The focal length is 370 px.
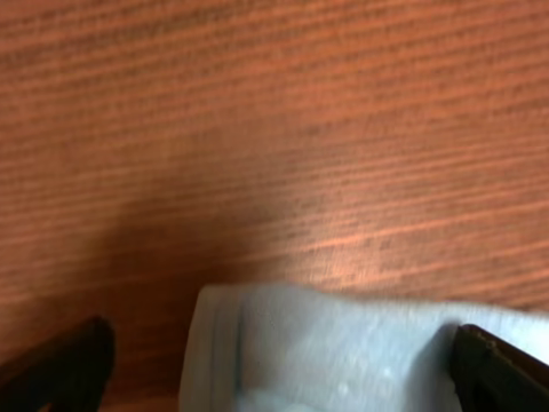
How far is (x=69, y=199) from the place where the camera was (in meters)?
0.121

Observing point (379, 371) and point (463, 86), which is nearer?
point (379, 371)

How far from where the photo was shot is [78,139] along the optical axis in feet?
0.410

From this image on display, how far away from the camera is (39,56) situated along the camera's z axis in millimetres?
130

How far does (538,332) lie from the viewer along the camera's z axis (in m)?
0.111

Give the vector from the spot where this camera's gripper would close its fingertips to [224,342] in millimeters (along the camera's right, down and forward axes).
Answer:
(-17, 6, 15)

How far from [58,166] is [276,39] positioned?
0.284ft

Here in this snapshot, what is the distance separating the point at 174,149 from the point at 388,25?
0.301ft

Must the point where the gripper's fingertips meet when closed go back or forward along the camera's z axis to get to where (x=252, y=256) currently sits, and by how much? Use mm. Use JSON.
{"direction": "forward", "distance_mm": 24}

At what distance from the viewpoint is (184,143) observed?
127mm

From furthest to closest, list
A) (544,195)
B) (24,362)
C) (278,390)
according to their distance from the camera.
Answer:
(544,195) → (278,390) → (24,362)

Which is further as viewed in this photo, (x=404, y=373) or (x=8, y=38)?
(x=8, y=38)

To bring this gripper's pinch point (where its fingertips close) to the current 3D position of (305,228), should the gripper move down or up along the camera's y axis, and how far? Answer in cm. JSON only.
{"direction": "up", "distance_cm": 2.7}

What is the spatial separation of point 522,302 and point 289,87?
0.107m

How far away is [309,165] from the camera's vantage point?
12.7 cm

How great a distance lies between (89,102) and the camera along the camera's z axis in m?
0.127

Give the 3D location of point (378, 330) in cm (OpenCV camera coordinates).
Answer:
(3.1, 3.7, 10.9)

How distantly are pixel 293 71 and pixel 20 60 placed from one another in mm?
95

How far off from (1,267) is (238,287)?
2.88 inches

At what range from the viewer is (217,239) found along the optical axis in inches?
4.73

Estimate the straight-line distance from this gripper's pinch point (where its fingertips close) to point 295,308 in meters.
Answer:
0.017

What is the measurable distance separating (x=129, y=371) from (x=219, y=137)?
0.078 m

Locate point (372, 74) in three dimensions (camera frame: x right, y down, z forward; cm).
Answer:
(3.6, -4.8, 13.4)

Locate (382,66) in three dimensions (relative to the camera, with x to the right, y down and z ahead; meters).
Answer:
(0.040, -0.051, 0.135)

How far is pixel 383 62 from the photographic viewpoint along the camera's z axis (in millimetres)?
135

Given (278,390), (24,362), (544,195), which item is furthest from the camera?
(544,195)
